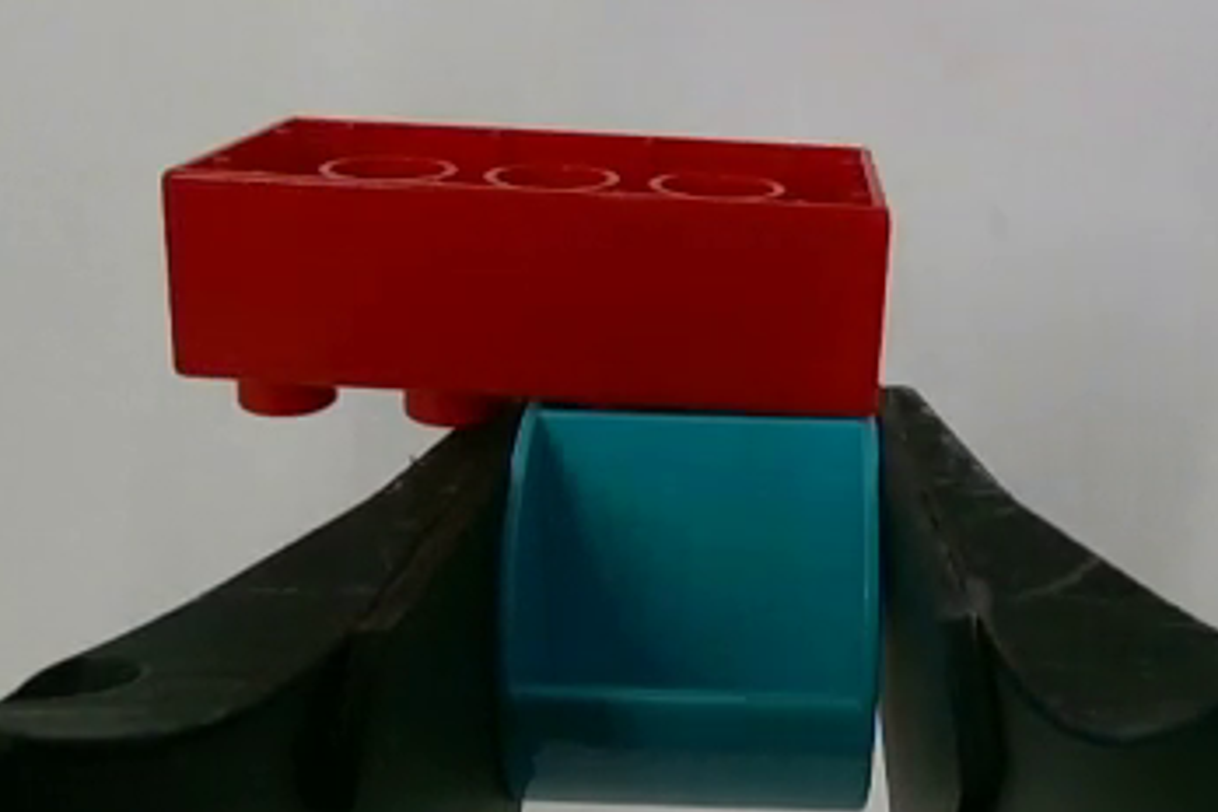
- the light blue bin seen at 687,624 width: 3 cm
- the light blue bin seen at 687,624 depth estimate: 11 cm
